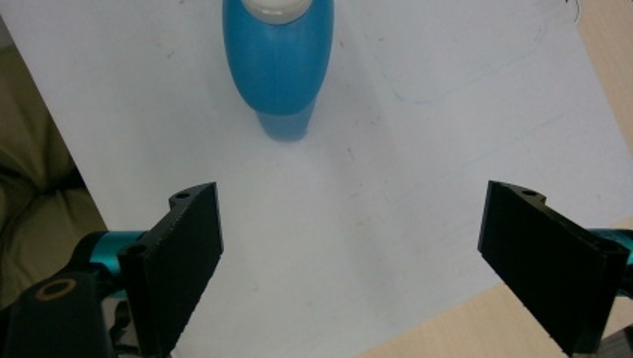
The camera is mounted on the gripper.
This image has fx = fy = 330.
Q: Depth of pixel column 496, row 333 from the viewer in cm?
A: 32.5
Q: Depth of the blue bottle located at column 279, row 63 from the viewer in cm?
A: 14.5
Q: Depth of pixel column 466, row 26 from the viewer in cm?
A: 32.1
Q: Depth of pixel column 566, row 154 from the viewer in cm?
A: 32.7
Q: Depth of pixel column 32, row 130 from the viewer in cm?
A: 43.0
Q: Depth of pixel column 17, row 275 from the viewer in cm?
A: 39.3
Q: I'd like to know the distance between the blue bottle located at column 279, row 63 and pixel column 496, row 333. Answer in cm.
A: 33.9
